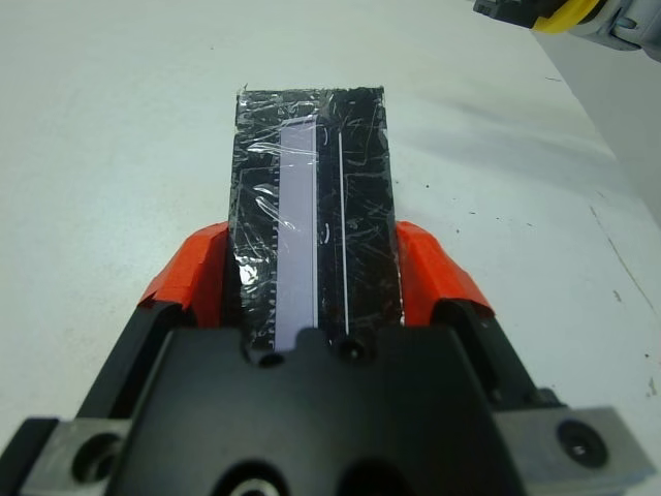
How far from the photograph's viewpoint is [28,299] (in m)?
0.122

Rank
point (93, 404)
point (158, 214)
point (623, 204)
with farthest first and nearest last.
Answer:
point (623, 204) > point (158, 214) > point (93, 404)

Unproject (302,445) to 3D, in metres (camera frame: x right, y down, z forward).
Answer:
(-0.001, 0.026, 0.043)

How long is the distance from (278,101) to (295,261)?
7.3 cm

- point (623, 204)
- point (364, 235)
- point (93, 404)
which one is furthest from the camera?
point (623, 204)

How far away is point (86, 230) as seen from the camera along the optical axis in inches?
5.77

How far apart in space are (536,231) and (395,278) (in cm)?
14.5

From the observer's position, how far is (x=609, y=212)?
223mm

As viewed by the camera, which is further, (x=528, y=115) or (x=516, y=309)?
(x=528, y=115)

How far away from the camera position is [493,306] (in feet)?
0.503

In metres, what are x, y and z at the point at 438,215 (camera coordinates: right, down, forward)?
(0.079, -0.028, 0.192)

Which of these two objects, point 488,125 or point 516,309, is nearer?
point 516,309

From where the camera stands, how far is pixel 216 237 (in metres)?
0.107

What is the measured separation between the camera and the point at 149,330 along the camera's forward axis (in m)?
0.071

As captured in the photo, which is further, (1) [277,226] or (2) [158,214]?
(2) [158,214]

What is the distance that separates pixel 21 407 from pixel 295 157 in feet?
0.422

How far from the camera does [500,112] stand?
1.006ft

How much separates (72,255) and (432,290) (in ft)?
0.488

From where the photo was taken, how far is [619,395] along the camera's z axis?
13.2cm

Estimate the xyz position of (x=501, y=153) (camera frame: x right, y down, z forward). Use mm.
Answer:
(156, -87, 253)

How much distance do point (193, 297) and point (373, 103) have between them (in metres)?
0.107

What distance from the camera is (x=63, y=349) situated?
11.2cm

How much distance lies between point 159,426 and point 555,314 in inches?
7.17
